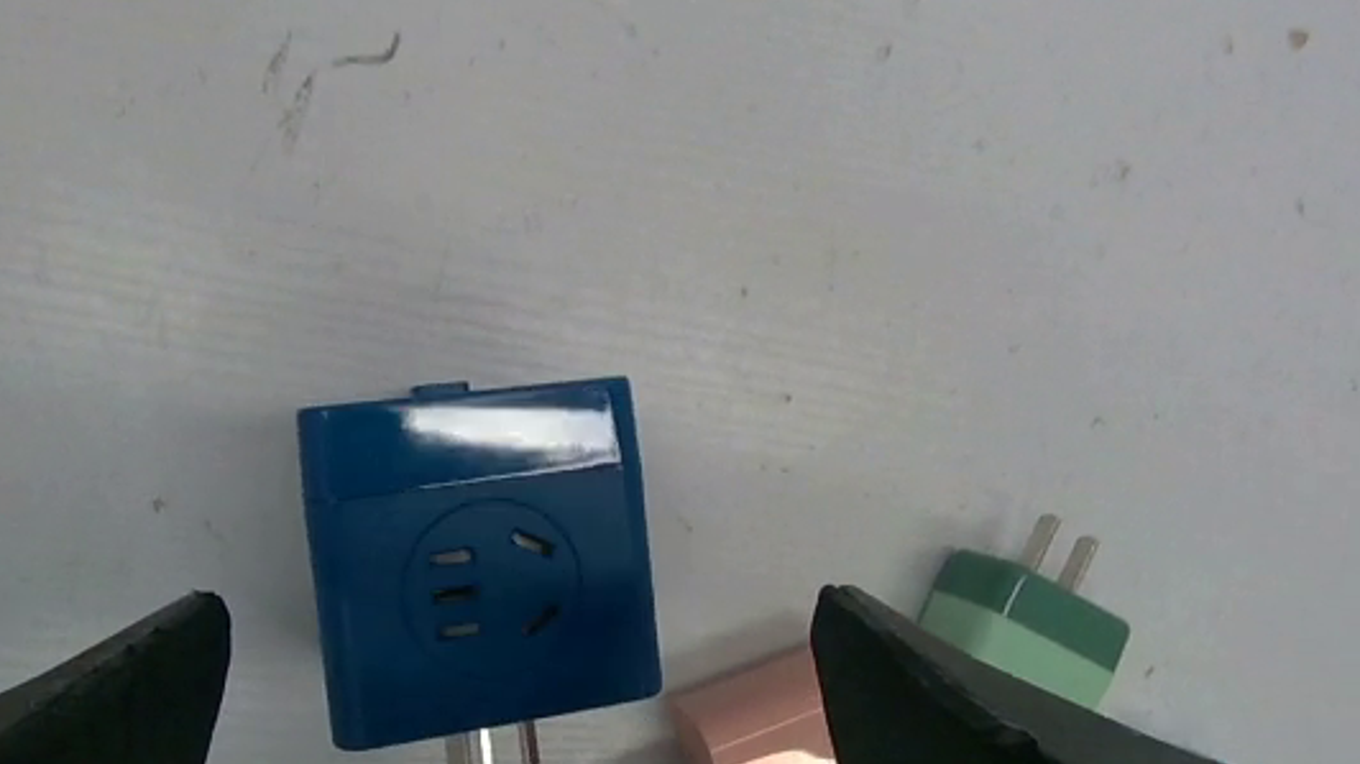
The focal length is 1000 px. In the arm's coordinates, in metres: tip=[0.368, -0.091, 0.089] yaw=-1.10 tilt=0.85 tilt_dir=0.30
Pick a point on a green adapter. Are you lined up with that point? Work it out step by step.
Green adapter: at (1018, 622)
Spot straight below the gripper: (503, 580)
Offset right in the picture ≈ 0.125 m
Offset up in the picture ≈ -0.019 m
Picture right, in the arm's axes = (cos(yaw), sin(yaw)) = (cos(-1.10), sin(-1.10)) = (0.454, -0.891)
Picture up, in the arm's axes = (-sin(yaw), cos(yaw)) = (0.891, 0.454)
Move = offset right × picture right + offset up × picture up = 0.125 × (0.454, -0.891) + (-0.019) × (0.891, 0.454) = (0.040, -0.120) m
Target = tip + move = (0.368, -0.091) + (0.040, -0.120) = (0.408, -0.211) m
Distance to move = √(0.040² + (-0.120)²) = 0.126 m
Lined up (within 0.02 m)? 0.126 ≥ 0.02, so no
